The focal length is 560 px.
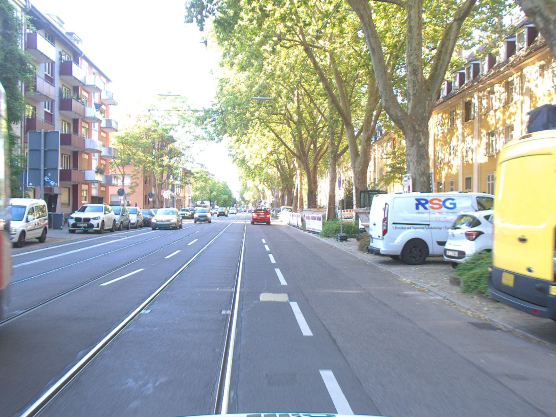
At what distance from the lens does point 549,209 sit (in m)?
6.61

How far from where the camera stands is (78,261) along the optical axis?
50.4 feet

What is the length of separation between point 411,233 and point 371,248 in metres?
1.33

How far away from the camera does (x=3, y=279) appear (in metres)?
6.27

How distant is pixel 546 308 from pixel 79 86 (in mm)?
49228

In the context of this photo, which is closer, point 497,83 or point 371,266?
point 371,266

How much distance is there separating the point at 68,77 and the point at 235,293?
41650 millimetres

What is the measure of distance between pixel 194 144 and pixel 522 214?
72.9m

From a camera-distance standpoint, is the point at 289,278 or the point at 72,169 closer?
the point at 289,278

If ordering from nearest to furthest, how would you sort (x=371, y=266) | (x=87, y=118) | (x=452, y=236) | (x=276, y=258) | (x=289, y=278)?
1. (x=289, y=278)
2. (x=452, y=236)
3. (x=371, y=266)
4. (x=276, y=258)
5. (x=87, y=118)

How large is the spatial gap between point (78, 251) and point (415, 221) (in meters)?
11.1

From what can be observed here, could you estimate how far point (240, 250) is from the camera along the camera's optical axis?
65.6 ft

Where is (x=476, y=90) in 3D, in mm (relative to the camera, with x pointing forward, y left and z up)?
(42858, -14977, 8487)

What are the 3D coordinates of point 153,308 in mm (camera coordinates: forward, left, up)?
(8301, 1851, -1420)

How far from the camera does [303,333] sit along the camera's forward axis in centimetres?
686

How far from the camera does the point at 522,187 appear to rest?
7.25 m

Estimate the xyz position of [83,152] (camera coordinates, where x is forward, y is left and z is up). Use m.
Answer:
(49.57, 17.36, 4.79)

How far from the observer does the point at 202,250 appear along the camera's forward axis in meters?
19.9

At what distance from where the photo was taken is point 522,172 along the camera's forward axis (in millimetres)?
7259

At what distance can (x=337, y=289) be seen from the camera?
1071cm

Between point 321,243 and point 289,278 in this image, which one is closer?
point 289,278

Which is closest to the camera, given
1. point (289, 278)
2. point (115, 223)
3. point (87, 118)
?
point (289, 278)

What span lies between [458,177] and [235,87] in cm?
2025
